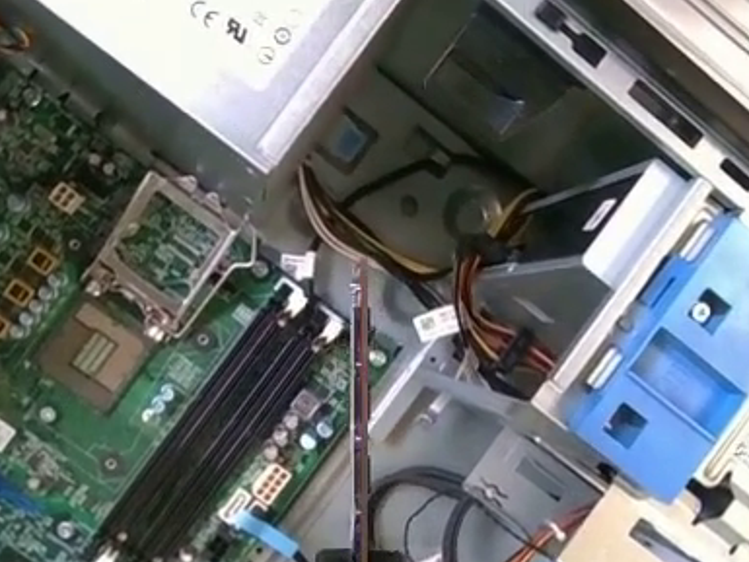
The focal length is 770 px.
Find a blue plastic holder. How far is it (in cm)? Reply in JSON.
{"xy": [718, 314], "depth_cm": 23.6}
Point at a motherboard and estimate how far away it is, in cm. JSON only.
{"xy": [57, 409], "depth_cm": 36.8}
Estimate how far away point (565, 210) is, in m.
0.286
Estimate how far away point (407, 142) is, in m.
0.383
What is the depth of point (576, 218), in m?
0.268
